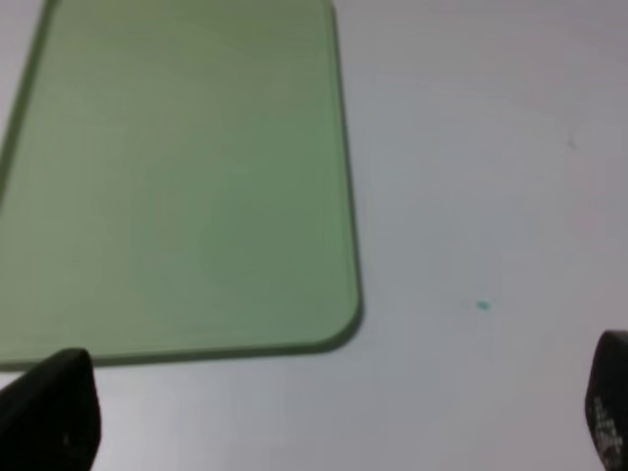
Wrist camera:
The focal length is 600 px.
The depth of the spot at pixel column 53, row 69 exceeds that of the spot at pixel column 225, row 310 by 0.114 m.
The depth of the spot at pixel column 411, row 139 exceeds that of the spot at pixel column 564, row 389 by 0.103 m.
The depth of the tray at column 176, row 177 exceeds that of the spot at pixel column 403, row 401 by 0.083 m.
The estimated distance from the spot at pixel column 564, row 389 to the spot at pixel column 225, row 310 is 0.225 m.
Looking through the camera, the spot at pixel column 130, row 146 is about 0.473 m away.
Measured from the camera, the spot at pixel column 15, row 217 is 0.436 m away.
